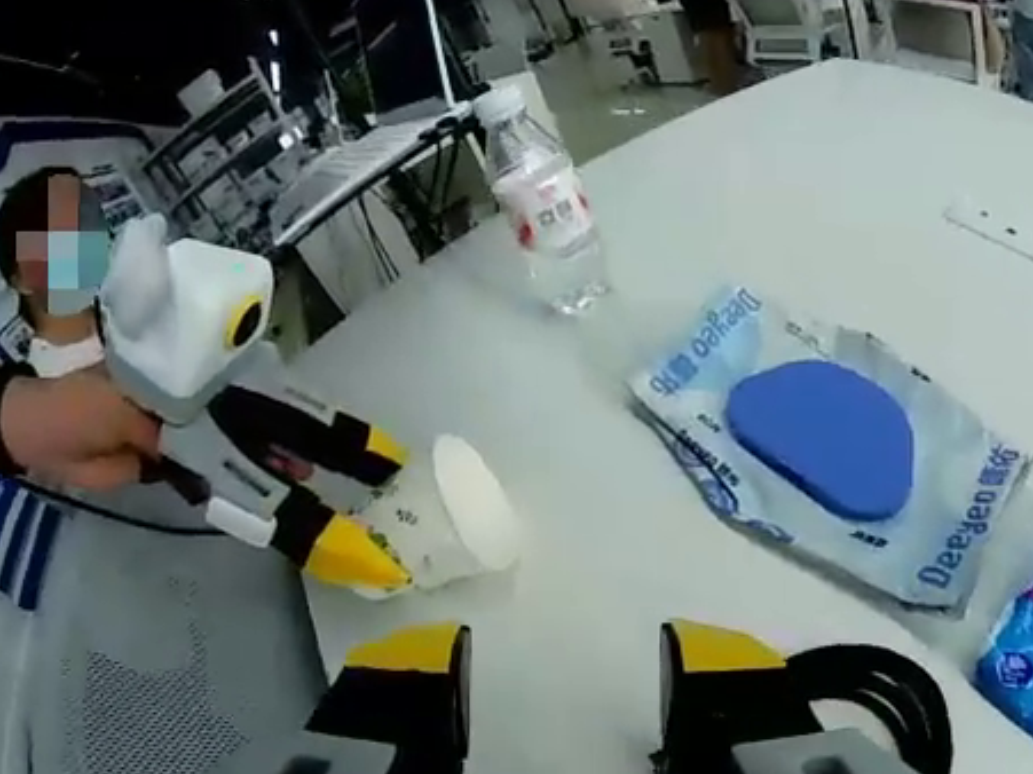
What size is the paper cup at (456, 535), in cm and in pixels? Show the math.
Physical span ≈ 6.1 cm
Edge pixels: (403, 469), (485, 571)
Span in the image = √((485 − 403)² + (571 − 469)²) = 131 px
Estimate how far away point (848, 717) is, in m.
0.134
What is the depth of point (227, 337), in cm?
16.5
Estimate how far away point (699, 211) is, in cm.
40.8
